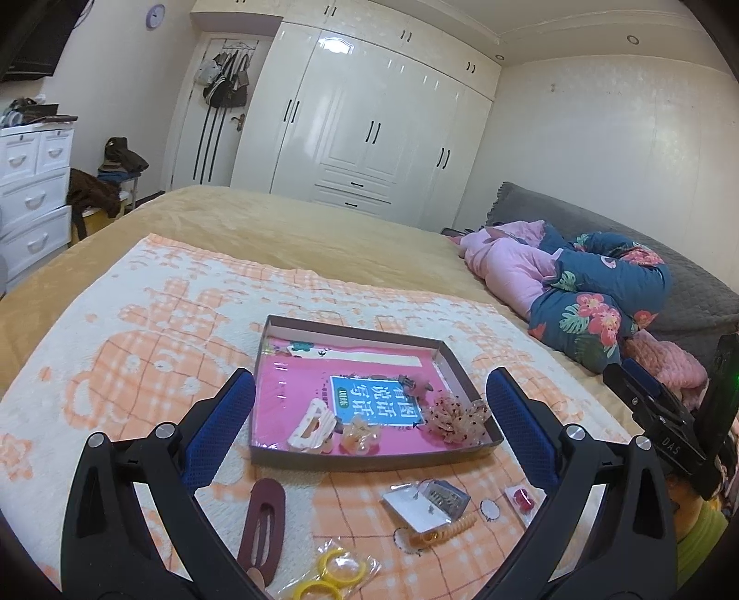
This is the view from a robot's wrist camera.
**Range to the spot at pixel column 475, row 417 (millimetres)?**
332

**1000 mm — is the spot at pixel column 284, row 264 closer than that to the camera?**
Yes

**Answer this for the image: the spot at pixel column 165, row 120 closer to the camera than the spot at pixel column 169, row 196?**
No

